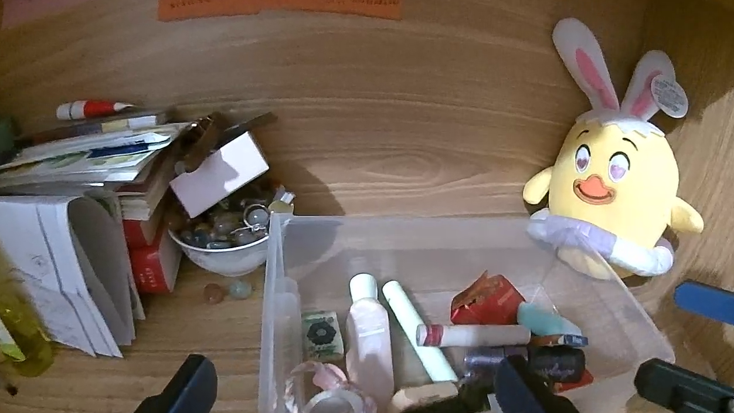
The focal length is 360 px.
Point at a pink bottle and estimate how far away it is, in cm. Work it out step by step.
Pixel: (367, 320)
Opposite edges: (347, 342), (390, 339)
Size in the image = sqrt((390 - 347)**2 + (342 - 339)**2) = 43 px
True size ~ 3.0 cm
Depth = focal length * true size / size in the image = 360 * 3.0 / 43 = 25.1 cm
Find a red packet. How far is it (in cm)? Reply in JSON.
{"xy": [491, 301], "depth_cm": 26.0}
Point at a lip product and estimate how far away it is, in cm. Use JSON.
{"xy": [442, 336], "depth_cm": 22.9}
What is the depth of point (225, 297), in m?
0.28
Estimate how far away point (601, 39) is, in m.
0.28
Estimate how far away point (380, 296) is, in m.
0.29
